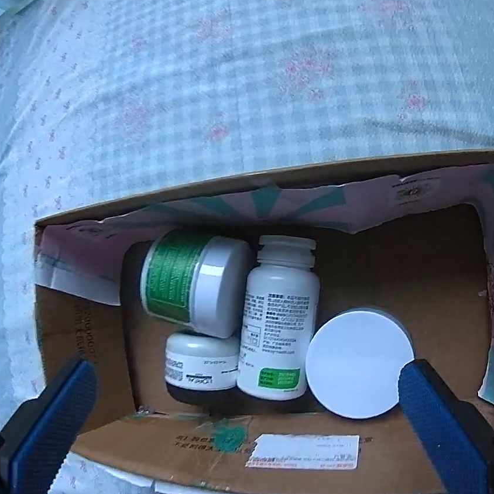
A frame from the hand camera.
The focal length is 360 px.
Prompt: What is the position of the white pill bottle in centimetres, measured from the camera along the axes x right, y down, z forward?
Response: 2.1, 3.6, 21.4

